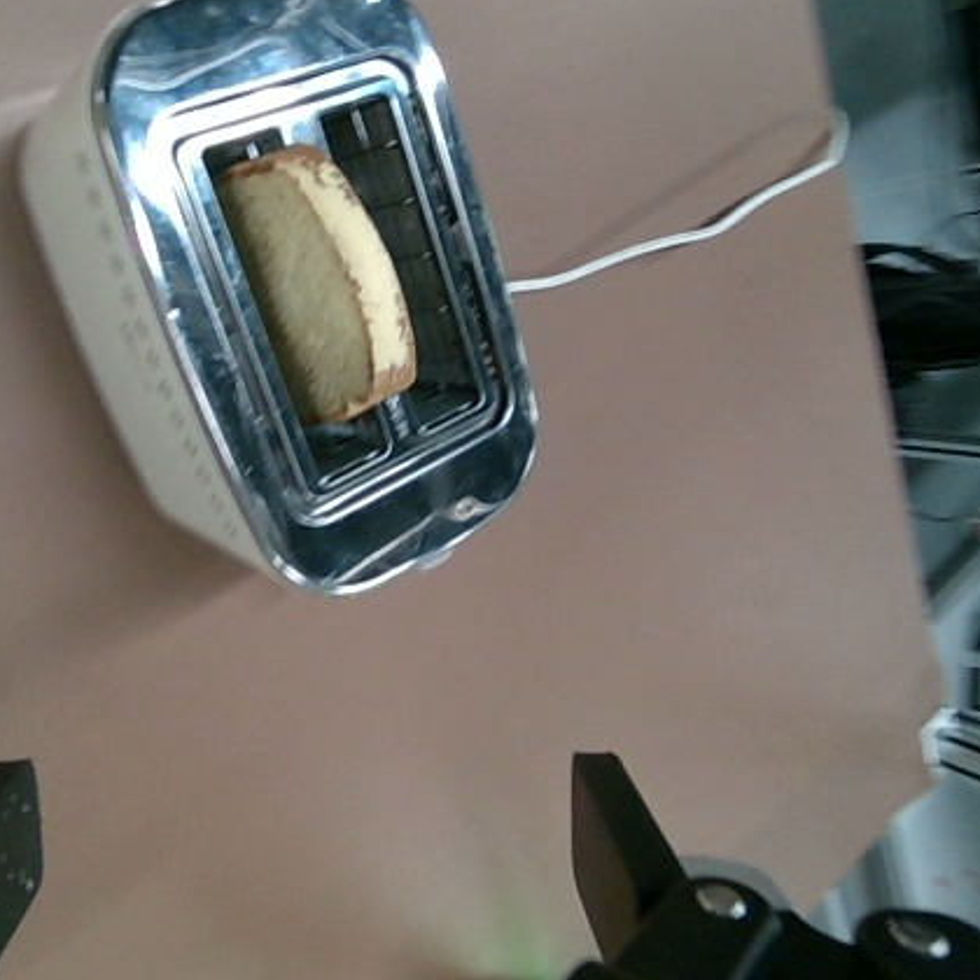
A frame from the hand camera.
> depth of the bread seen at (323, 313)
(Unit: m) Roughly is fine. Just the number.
0.34
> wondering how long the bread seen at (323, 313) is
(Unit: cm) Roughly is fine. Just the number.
10
